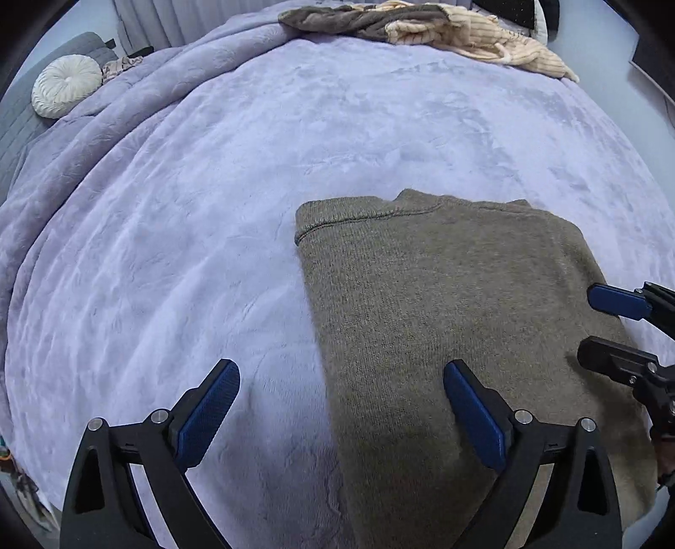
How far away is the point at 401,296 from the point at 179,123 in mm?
368

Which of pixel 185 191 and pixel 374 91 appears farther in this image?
pixel 374 91

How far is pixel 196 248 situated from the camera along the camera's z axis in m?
0.172

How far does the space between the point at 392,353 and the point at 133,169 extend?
1.177 feet

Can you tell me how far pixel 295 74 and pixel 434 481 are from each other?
17.05 inches

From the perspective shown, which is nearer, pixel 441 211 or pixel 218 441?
pixel 218 441

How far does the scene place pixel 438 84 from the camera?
249 millimetres

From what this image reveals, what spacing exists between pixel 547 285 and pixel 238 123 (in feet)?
1.055

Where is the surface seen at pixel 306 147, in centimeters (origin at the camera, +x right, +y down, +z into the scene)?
(-2.9, -12.6, 20.6)

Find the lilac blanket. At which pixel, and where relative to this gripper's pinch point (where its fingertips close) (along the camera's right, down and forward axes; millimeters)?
[190, 236], offset (-117, -76, 48)

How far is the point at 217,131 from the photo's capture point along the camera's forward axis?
0.770ft

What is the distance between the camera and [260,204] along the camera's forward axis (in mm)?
183

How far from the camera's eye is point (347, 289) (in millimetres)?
124

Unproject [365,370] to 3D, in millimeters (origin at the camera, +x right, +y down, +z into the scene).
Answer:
(11, 34, 106)

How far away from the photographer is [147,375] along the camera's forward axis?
132 mm

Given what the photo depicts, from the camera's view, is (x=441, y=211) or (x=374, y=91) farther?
(x=374, y=91)

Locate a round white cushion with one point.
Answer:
(65, 85)

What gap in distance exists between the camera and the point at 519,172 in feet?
0.623

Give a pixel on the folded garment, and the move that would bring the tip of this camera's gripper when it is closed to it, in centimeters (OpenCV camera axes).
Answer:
(456, 304), offset (5.6, -2.7, -1.4)

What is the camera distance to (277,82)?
0.261m
